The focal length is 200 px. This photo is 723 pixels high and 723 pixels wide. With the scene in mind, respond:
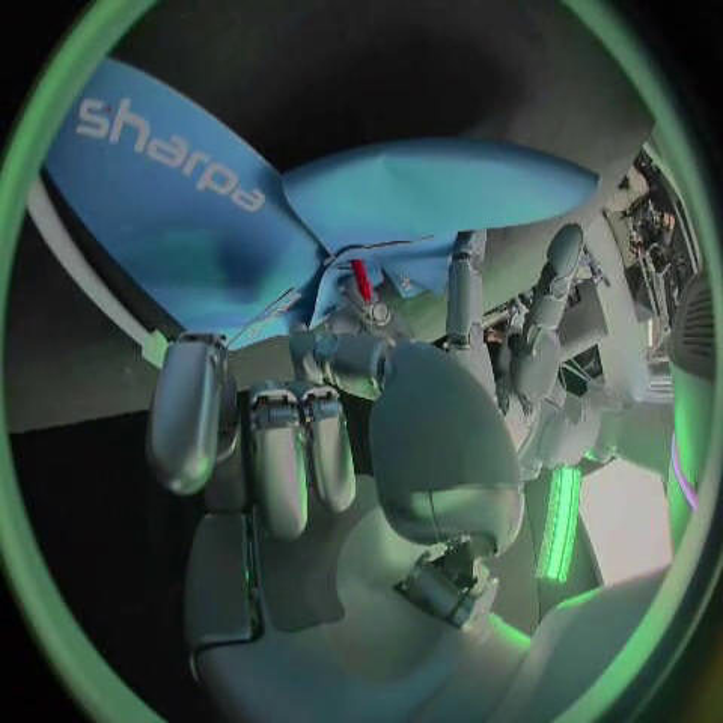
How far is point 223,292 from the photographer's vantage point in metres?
0.102

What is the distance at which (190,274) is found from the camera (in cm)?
7.8

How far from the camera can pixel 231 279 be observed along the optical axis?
9.7cm

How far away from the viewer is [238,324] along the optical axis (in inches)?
5.30

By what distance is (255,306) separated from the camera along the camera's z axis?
5.00 inches

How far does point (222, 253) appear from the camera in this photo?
8.0cm

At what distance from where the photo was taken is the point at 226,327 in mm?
129

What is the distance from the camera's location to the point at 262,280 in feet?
0.363

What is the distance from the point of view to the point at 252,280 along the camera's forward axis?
106 millimetres
